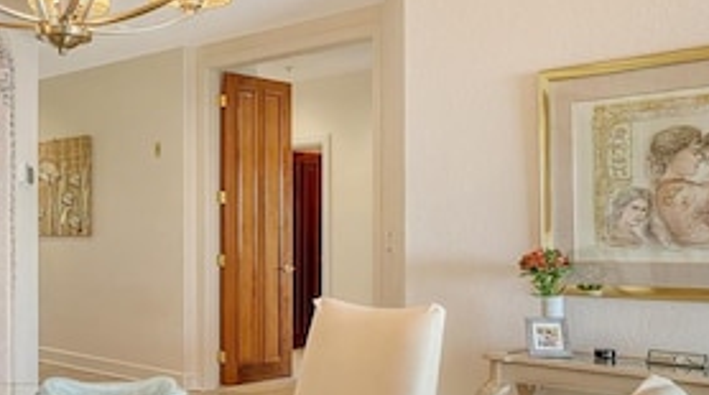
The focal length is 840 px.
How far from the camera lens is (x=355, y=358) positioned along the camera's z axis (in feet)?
8.04

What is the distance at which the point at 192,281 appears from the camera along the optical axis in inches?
228

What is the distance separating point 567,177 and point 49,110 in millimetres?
4686

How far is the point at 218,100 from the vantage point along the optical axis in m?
5.85

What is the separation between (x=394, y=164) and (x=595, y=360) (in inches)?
58.8

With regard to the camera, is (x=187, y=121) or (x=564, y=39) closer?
(x=564, y=39)

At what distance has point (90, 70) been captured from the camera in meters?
6.50

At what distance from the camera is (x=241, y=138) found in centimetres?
600

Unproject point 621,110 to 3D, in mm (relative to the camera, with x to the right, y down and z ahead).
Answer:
(1030, -337, 3633)

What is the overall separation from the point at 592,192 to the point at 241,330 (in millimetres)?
3019

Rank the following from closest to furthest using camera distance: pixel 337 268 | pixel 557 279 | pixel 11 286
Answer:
pixel 557 279, pixel 11 286, pixel 337 268

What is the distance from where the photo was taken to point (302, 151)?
8143 mm

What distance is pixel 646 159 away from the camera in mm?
3574

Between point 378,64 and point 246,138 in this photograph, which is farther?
point 246,138

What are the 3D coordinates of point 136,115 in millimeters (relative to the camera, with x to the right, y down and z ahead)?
(-1627, -610, 6142)

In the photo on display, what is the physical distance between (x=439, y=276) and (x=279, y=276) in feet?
8.11

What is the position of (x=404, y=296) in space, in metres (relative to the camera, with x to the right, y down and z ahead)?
(0.22, 0.49, 4.19)

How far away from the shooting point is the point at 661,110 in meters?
3.55

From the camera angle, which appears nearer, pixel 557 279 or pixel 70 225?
pixel 557 279

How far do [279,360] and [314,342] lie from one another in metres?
3.82

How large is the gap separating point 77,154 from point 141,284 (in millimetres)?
1285

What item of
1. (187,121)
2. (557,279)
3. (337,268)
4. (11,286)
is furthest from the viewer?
(337,268)

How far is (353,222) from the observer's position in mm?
7805
